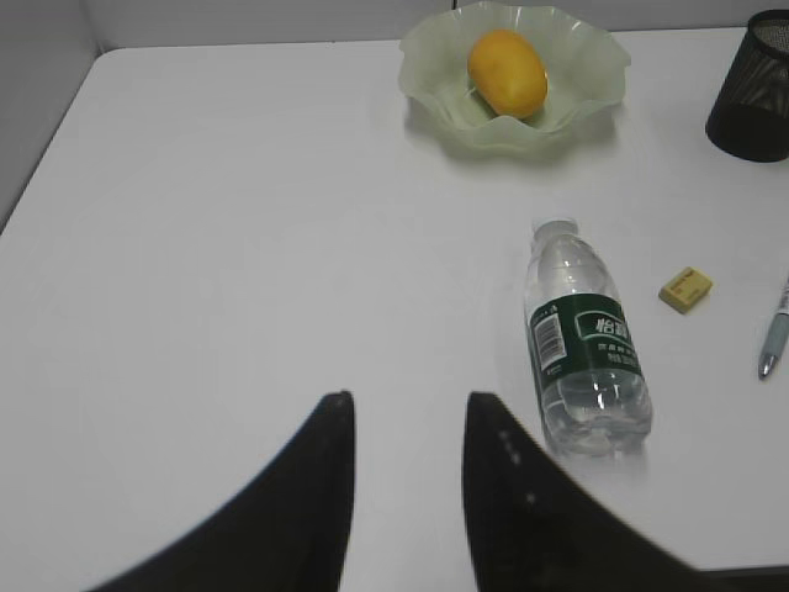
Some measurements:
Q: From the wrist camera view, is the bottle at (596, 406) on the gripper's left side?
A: No.
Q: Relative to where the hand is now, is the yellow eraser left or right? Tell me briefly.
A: I'd say right.
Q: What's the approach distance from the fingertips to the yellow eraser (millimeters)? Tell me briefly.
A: About 310 millimetres, forward only.
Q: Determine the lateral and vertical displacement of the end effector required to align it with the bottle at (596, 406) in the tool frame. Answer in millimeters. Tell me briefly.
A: The gripper should go 108 millimetres right and 114 millimetres down.
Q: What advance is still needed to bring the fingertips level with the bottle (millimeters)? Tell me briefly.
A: Approximately 192 millimetres.
